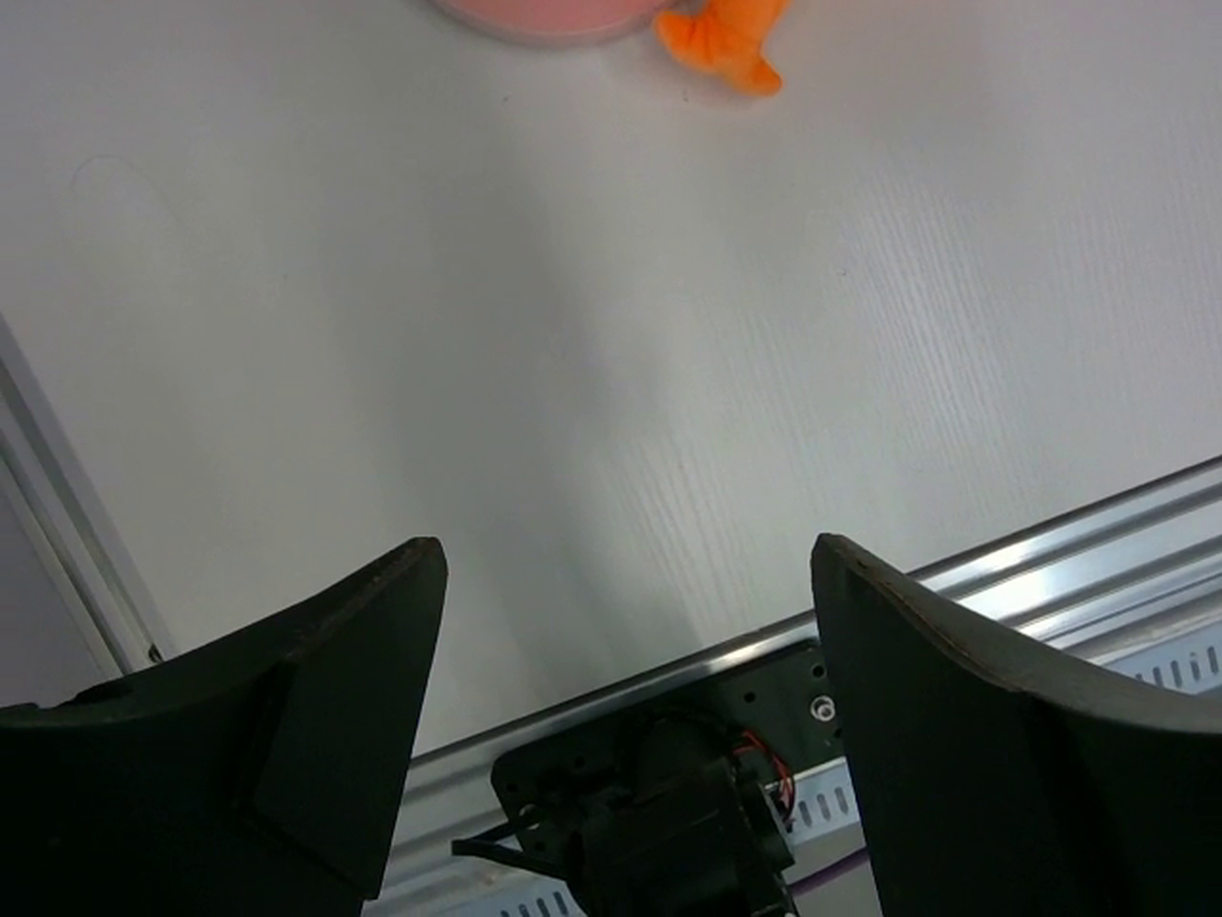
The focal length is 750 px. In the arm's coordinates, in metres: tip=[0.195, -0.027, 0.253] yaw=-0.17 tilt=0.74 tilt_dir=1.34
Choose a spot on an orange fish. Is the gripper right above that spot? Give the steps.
Orange fish: at (718, 39)
Going straight down, the gripper lands at: (608, 436)
Error right in the image ≈ 0.050 m
Error up in the image ≈ 0.177 m
Image right, in the arm's axes = (cos(yaw), sin(yaw)) = (cos(-0.17), sin(-0.17)) = (0.986, -0.169)
Image up, in the arm's axes = (-sin(yaw), cos(yaw)) = (0.169, 0.986)
Move = error right × image right + error up × image up = 0.050 × (0.986, -0.169) + 0.177 × (0.169, 0.986) = (0.079, 0.166) m
Target = tip + move = (0.195, -0.027) + (0.079, 0.166) = (0.274, 0.139) m
Length of the move = √(0.079² + 0.166²) = 0.184 m
Lined up (within 0.02 m)? 0.184 ≥ 0.02, so no
